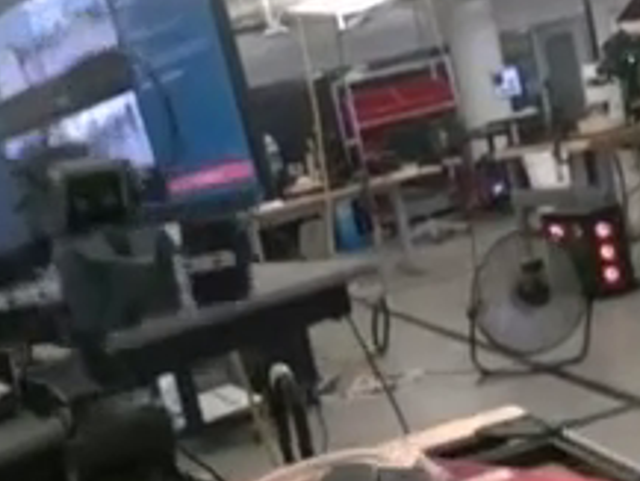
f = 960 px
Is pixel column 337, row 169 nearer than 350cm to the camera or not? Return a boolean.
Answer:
False
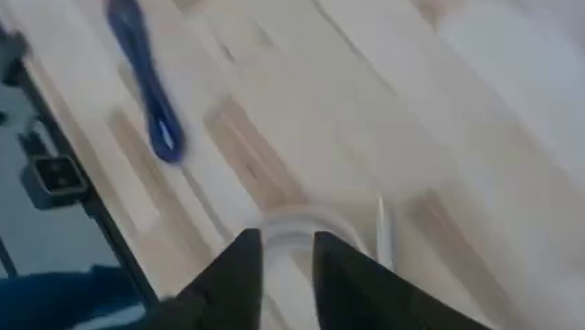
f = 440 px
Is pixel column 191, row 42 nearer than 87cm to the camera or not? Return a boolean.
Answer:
True
